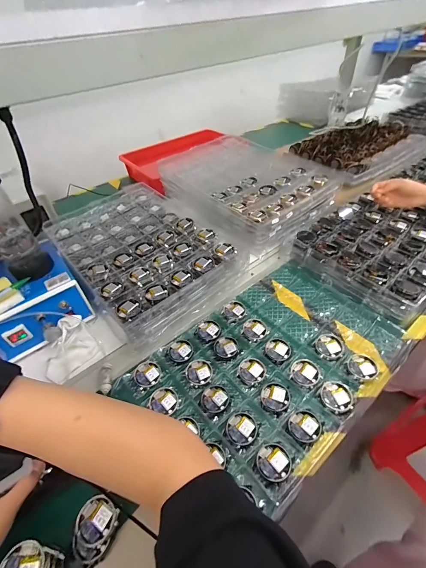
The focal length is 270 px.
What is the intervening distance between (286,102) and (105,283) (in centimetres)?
143.2

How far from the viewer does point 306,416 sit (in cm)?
40.4

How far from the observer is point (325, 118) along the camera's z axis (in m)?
1.364

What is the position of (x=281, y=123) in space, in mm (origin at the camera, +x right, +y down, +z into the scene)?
(368, -864, 1478)

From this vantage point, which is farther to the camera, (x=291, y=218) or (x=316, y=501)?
(x=316, y=501)

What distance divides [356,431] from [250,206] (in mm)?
948

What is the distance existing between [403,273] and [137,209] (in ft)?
2.122

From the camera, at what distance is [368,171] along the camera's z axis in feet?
2.997

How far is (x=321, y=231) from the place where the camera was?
66.6 cm

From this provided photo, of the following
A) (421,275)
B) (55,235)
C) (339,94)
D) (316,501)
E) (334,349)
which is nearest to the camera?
(334,349)

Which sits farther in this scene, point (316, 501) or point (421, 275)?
point (316, 501)

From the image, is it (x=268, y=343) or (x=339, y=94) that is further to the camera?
(x=339, y=94)

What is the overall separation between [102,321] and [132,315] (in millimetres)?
103

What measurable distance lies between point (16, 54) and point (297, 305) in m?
0.638

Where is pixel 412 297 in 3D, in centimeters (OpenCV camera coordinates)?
(36.7, 2.5, 50.5)

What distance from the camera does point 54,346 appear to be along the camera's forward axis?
49.9 centimetres

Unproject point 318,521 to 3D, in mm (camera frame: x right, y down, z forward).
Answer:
(337, 762, 880)

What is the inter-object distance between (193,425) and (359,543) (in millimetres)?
819

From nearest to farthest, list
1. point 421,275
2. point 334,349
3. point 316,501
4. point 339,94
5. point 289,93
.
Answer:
1. point 334,349
2. point 421,275
3. point 316,501
4. point 339,94
5. point 289,93

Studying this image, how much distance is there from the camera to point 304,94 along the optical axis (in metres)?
1.362

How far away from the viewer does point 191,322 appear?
54.2 centimetres

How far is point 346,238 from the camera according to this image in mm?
644

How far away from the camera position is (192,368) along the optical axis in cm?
47.4
